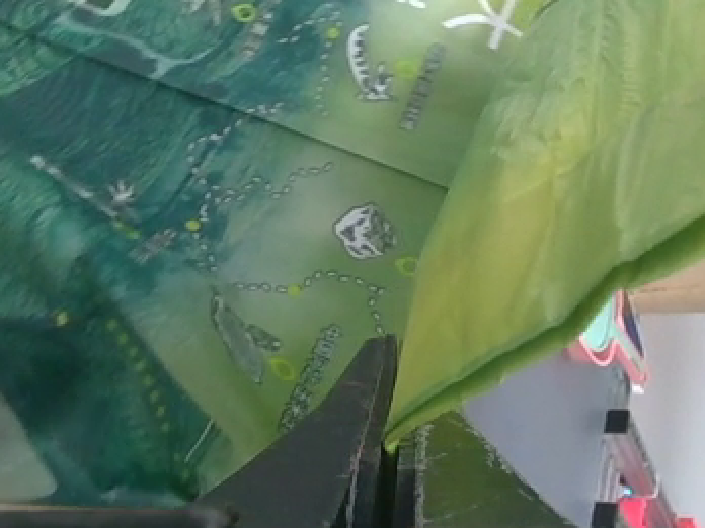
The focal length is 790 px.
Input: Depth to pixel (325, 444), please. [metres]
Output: 0.095 metres.
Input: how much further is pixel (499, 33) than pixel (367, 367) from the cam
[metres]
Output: 0.037 metres.
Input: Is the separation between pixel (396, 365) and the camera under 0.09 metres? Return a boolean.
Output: False
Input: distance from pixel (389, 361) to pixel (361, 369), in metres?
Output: 0.007 metres.
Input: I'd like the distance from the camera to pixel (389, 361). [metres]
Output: 0.128 metres.
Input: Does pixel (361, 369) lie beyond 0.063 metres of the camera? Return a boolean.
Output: True
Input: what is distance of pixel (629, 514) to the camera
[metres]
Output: 0.855 metres.
